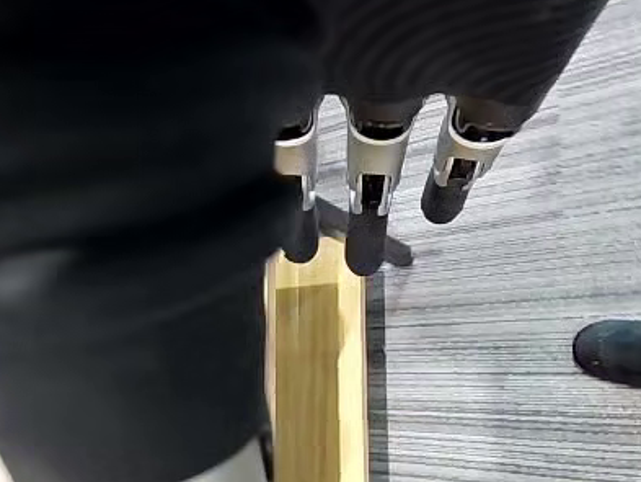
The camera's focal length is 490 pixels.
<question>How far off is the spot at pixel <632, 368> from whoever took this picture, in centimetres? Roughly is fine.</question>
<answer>About 48 centimetres</answer>
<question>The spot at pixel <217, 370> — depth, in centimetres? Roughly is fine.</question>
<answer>About 6 centimetres</answer>
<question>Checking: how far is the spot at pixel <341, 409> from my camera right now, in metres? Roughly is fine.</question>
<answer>About 0.55 metres</answer>
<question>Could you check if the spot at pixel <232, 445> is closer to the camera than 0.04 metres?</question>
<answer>No</answer>
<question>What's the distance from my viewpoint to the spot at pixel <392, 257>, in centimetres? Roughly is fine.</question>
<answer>About 62 centimetres</answer>
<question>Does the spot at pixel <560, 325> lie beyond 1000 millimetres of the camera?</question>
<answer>No</answer>
